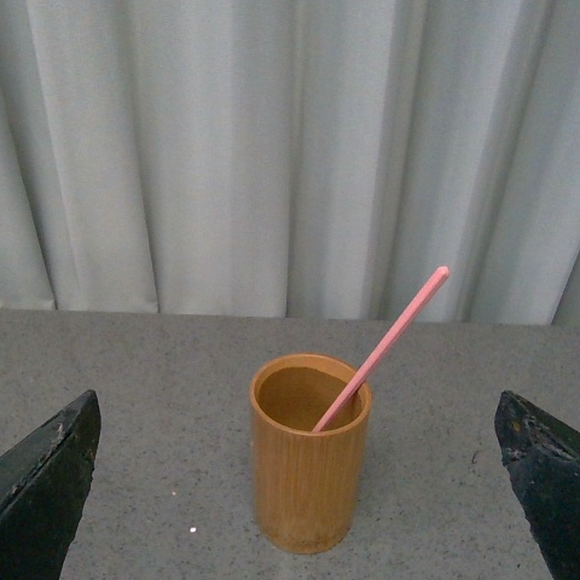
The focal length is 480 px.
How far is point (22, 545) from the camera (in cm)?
7.2
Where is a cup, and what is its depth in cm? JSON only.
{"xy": [306, 471], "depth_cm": 31.1}
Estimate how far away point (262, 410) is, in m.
0.345
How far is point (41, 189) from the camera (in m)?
0.584
